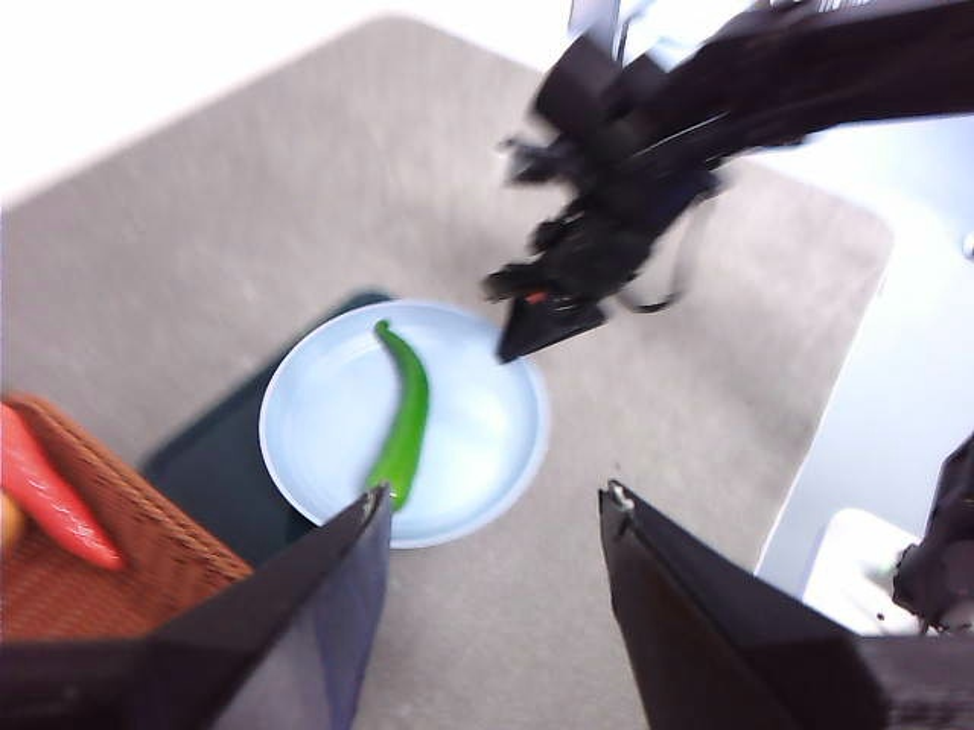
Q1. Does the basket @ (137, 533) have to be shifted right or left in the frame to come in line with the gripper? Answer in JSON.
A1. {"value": "right"}

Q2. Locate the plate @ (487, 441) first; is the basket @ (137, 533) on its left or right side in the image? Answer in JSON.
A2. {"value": "left"}

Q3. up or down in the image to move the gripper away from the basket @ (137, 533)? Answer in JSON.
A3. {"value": "up"}

